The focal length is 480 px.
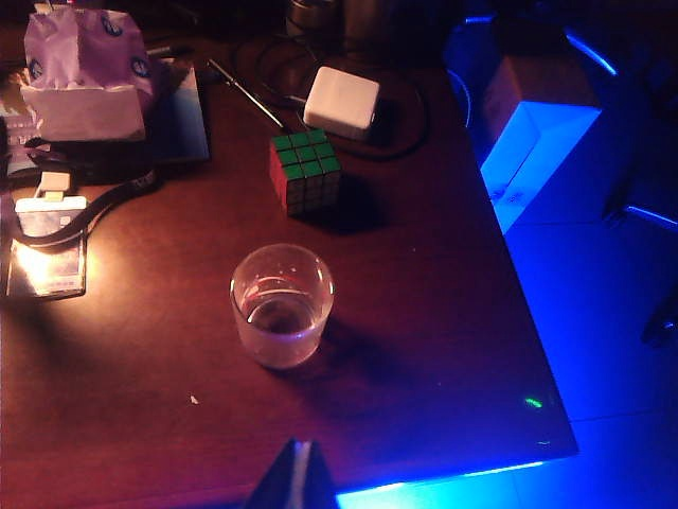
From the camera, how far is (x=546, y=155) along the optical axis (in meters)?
0.704

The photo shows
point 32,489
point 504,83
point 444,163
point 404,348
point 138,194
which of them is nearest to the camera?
point 32,489

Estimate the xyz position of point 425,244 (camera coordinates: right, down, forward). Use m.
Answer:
(0.084, -0.012, 0.523)

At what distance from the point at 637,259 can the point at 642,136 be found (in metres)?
0.599

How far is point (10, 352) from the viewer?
1.327 ft

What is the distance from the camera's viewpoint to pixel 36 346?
0.411m

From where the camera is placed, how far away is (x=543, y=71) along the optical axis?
0.657 m

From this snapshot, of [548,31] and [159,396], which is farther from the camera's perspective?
[548,31]

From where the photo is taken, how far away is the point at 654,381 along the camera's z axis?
4.436 feet

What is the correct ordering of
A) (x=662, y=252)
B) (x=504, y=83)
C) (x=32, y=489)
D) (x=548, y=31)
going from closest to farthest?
(x=32, y=489)
(x=504, y=83)
(x=548, y=31)
(x=662, y=252)

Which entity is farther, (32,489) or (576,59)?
(576,59)

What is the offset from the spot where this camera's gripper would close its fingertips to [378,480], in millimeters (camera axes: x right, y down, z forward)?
(35, 148, 303)

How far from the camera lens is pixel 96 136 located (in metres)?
0.490

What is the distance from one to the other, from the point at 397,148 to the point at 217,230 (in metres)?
0.240

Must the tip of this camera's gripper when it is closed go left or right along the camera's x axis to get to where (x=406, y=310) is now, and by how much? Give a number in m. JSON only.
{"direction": "right", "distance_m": 0.067}

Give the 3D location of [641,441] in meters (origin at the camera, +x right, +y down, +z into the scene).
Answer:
(0.771, 0.489, 1.268)

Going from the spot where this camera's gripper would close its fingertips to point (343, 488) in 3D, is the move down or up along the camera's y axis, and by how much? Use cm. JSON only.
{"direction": "down", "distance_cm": 15.1}

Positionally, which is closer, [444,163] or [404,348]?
[404,348]

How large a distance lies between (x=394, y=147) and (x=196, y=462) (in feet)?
1.314

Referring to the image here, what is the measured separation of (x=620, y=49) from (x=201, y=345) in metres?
2.332

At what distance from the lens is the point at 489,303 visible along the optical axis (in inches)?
19.58

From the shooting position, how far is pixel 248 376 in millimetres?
425

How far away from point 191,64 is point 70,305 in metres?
0.328

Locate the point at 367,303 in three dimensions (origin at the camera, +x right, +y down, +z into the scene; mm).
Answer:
(19, 48, 477)

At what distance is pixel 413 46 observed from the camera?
688 millimetres

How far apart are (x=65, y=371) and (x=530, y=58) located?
2.182 feet

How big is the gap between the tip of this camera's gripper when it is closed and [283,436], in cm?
33.3
